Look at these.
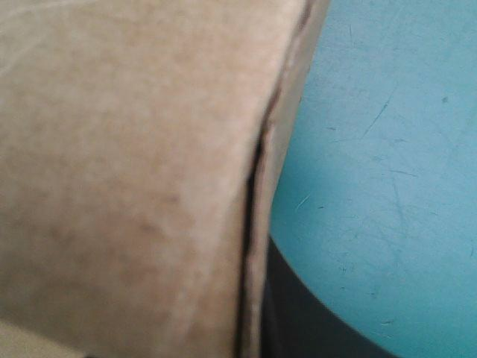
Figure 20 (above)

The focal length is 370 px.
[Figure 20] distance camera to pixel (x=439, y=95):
9.7 inches
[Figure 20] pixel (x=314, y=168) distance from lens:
10.2 inches
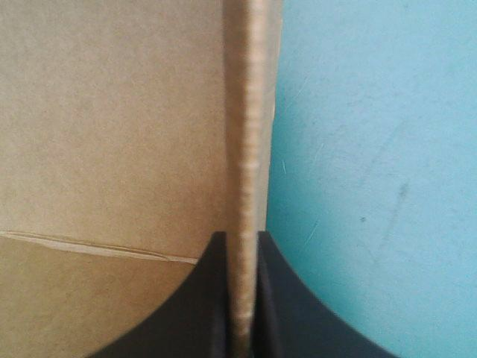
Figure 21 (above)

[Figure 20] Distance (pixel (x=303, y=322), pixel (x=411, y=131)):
8.4 inches
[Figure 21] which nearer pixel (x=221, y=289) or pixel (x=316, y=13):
pixel (x=221, y=289)
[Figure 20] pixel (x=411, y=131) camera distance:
9.8 inches
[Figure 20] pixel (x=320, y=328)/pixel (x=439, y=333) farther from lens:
pixel (x=439, y=333)
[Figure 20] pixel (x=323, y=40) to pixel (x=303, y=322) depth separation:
7.1 inches
